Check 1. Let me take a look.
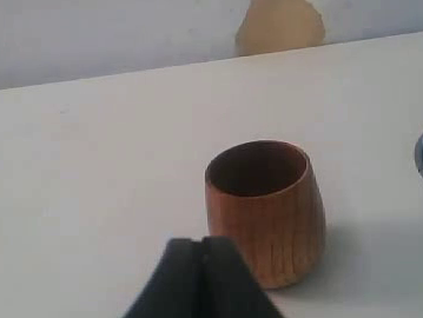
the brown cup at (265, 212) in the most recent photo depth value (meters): 0.33
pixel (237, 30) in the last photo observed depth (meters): 0.71
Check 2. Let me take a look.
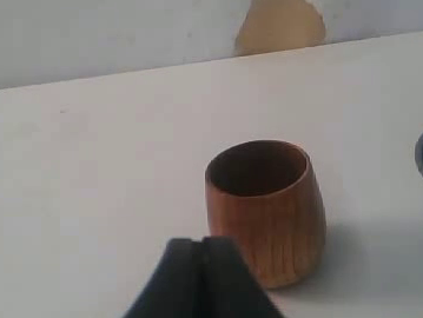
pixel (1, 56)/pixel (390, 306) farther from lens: pixel (1, 56)
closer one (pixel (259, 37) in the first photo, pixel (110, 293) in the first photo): pixel (110, 293) in the first photo
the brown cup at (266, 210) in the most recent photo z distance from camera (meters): 0.33
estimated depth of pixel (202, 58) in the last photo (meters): 0.73
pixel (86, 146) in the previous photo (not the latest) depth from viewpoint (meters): 0.57
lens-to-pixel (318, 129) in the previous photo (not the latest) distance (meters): 0.53
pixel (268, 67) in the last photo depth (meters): 0.67
